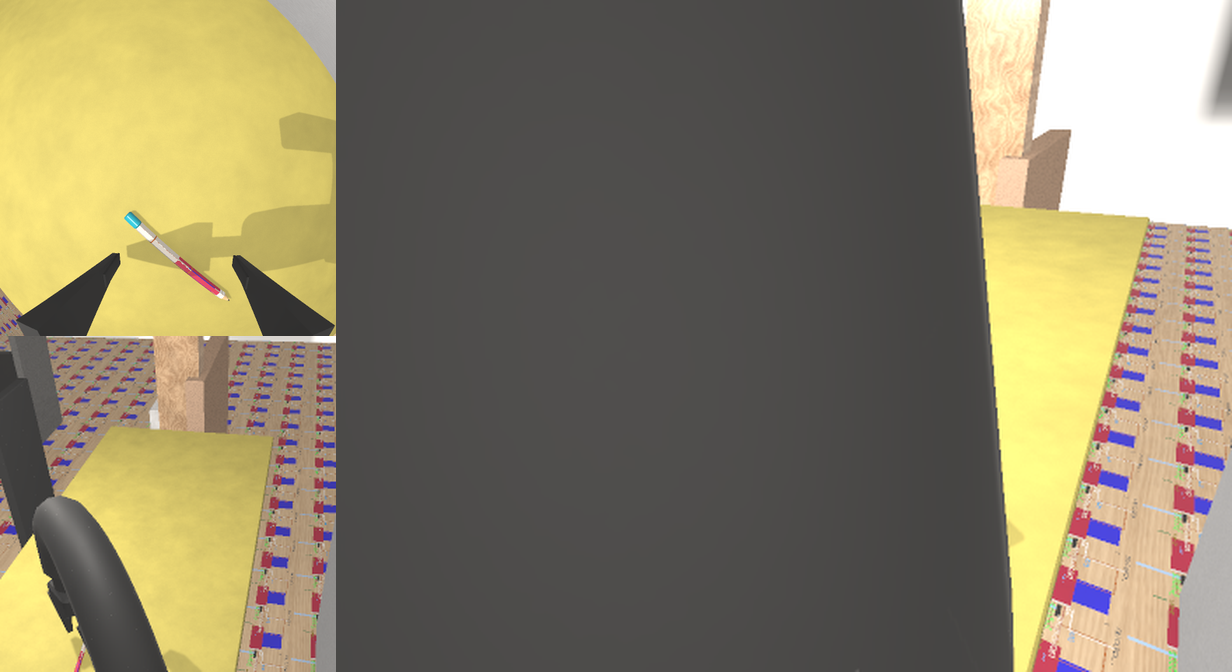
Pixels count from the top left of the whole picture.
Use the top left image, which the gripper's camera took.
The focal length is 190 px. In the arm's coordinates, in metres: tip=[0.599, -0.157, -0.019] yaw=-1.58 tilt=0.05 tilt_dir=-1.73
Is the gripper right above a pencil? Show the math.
Pencil: at (173, 256)
Spot straight below the gripper: (175, 256)
Offset right in the image ≈ -0.002 m
Offset up in the image ≈ 0.001 m
Image right, in the arm's axes = (cos(yaw), sin(yaw)) = (cos(-1.58), sin(-1.58)) = (-0.009, -1.000)
Image up, in the arm's axes = (-sin(yaw), cos(yaw)) = (1.000, -0.009)
Move = offset right × image right + offset up × image up = -0.002 × (-0.009, -1.000) + 0.001 × (1.000, -0.009) = (0.001, 0.002) m
Target = tip + move = (0.599, -0.157) + (0.001, 0.002) = (0.600, -0.155) m
Distance to move = √(0.001² + 0.002²) = 0.002 m
Lined up (within 0.02 m)? 0.002 < 0.02, so yes
